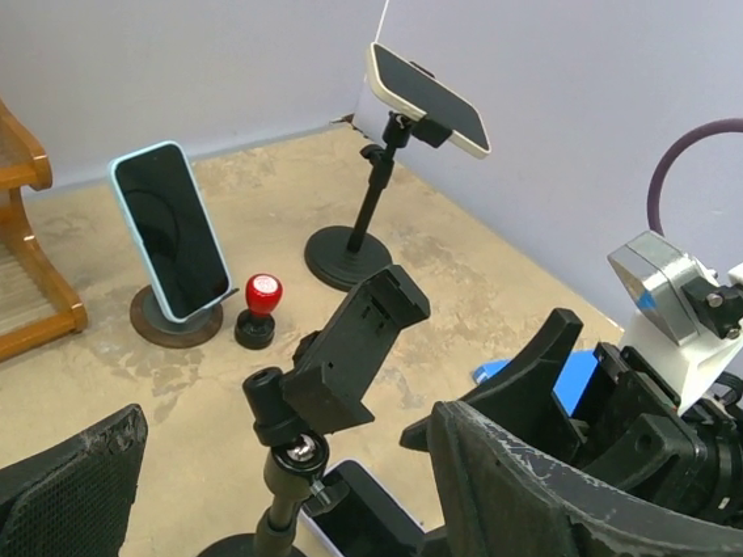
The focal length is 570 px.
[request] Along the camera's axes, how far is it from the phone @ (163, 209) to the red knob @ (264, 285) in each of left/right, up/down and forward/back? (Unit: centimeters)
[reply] right: 8.1 centimetres, down: 6.2 centimetres and forward: 5.1 centimetres
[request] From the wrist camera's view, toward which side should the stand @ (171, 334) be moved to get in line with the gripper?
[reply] right
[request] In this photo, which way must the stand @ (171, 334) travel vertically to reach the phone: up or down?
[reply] up
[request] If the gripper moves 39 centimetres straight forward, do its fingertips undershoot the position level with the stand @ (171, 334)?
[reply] no
